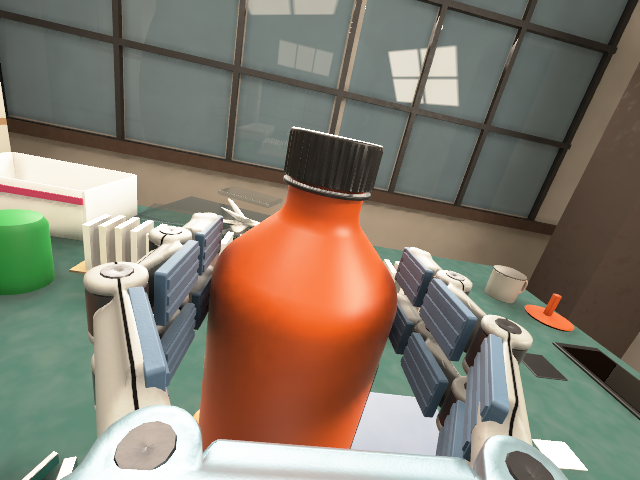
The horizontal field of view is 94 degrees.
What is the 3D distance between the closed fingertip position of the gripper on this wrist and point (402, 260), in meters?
0.05

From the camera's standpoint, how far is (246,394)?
127 mm

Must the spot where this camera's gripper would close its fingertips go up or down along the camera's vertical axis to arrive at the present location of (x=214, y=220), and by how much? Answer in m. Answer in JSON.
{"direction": "up", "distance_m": 0.031}

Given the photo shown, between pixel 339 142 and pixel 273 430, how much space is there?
12.5 centimetres

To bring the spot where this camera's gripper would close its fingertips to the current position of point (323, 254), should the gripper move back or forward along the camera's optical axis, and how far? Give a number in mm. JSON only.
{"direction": "back", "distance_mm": 24}

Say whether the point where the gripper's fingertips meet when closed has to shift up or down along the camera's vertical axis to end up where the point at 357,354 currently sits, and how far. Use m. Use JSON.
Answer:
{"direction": "down", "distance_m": 0.026}

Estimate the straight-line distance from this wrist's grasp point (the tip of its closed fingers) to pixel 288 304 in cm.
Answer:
3.4

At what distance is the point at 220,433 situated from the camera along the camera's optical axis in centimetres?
14.3

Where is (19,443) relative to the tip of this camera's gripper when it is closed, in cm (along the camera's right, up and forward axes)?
(-38.9, -24.5, 24.3)

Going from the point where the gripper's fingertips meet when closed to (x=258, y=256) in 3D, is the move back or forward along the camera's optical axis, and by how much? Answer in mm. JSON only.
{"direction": "back", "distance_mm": 21}

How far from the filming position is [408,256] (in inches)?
5.88

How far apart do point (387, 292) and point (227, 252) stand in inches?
3.02

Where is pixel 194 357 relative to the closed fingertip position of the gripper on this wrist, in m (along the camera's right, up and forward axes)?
(-0.239, -0.207, 0.432)

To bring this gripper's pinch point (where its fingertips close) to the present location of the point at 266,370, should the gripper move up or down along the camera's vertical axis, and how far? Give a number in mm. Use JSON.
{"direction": "down", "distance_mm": 31}

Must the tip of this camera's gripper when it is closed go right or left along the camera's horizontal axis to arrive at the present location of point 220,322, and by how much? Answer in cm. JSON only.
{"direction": "left", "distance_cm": 3.7}

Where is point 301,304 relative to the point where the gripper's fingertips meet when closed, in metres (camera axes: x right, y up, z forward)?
(-0.002, -0.003, -0.033)

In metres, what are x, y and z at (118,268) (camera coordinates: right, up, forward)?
(-0.056, -0.008, 0.083)

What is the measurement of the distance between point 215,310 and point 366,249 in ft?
0.24

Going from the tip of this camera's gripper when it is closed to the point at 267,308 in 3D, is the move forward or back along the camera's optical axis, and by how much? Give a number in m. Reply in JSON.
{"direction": "back", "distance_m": 0.033}

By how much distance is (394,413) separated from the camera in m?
0.49
